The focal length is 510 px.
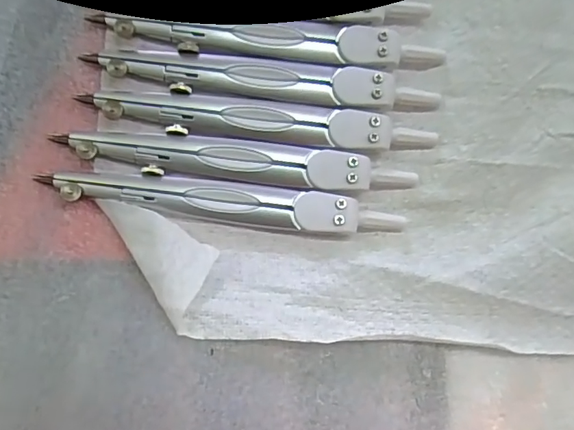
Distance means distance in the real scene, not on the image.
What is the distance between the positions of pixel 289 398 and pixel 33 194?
0.111 meters

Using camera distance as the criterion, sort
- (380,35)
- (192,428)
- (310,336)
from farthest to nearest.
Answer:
1. (380,35)
2. (310,336)
3. (192,428)

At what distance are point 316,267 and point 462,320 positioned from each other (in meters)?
0.059

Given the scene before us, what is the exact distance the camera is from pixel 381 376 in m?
0.177

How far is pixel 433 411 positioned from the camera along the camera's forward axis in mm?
179

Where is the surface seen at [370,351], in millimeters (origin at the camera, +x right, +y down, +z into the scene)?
(30, 48, 179)

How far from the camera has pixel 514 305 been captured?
7.65 inches

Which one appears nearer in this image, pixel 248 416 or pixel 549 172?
pixel 248 416

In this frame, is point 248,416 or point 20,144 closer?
point 248,416

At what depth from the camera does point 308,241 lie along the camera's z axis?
18.8cm

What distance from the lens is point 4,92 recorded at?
0.178 meters

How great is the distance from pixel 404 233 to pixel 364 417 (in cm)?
6.8

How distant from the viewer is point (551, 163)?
0.205 m

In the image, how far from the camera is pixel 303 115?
0.188 m

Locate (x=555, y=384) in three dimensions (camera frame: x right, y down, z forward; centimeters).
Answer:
(10.7, 6.7, 20.2)

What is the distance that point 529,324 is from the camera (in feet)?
0.645

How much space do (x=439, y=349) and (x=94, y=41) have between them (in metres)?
0.170

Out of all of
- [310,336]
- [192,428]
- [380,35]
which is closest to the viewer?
[192,428]

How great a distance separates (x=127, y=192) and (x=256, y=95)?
5.8 centimetres

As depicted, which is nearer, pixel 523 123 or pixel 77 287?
pixel 77 287

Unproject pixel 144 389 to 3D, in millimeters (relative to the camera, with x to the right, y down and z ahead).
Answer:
(-41, 51, 147)

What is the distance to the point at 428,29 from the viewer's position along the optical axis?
0.204 m

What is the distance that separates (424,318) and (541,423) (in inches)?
2.65
